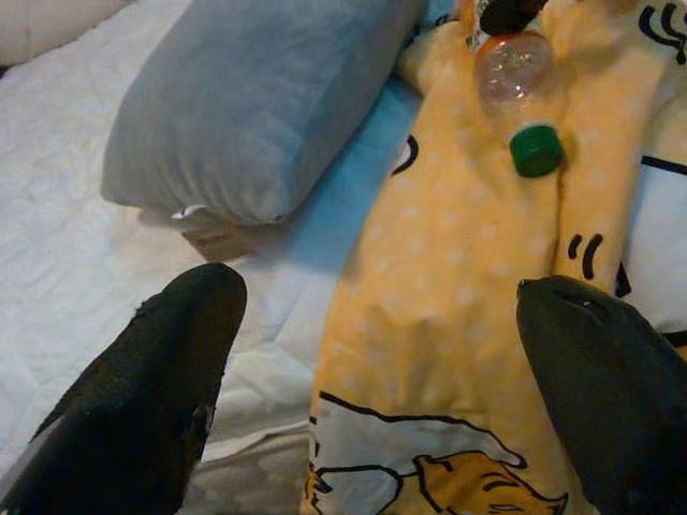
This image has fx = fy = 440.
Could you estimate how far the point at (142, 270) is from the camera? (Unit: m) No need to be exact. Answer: 0.43 m
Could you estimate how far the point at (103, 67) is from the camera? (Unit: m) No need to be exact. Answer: 0.88 m
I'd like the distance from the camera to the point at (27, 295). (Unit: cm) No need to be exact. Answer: 48 cm
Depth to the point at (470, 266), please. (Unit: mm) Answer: 276 mm
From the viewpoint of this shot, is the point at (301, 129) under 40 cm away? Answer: Yep
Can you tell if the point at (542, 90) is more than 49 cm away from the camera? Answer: Nope
